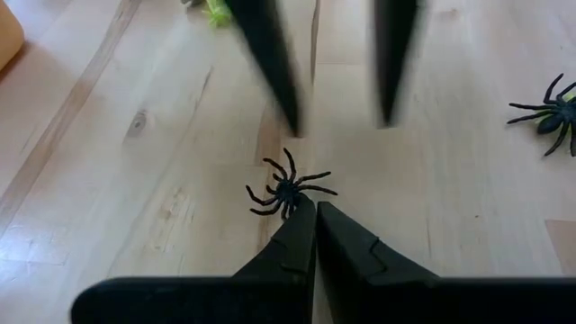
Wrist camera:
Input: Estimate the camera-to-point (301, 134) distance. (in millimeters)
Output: 128 millimeters, roughly.
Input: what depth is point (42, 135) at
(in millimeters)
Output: 138 millimeters from the camera.
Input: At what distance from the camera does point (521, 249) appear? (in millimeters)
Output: Depth: 100 millimeters.
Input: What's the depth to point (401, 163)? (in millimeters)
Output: The depth is 118 millimeters.
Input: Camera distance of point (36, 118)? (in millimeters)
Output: 143 millimeters or so.
